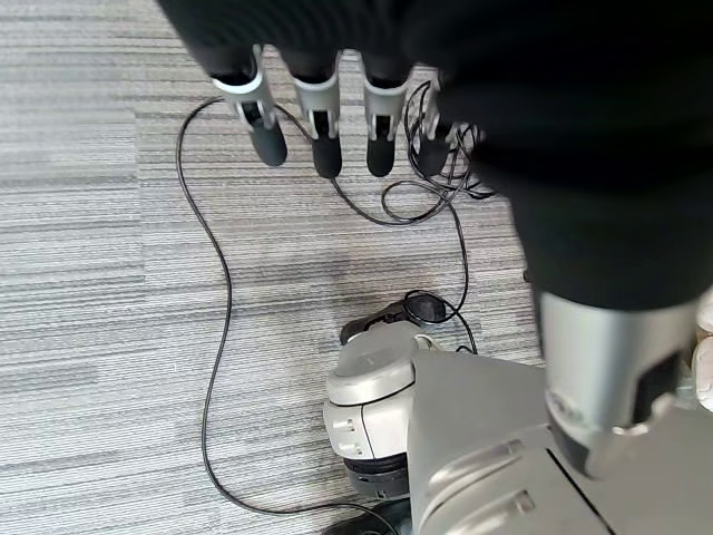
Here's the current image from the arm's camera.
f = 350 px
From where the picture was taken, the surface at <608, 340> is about 2.7 inches away.
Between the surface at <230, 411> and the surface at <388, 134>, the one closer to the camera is the surface at <388, 134>.
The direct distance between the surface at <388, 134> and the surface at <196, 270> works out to 22.4 inches.
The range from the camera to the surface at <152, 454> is 23.7 inches.
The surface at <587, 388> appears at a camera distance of 3.0 inches.
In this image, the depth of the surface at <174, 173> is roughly 25.4 inches.
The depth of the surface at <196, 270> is 25.1 inches.
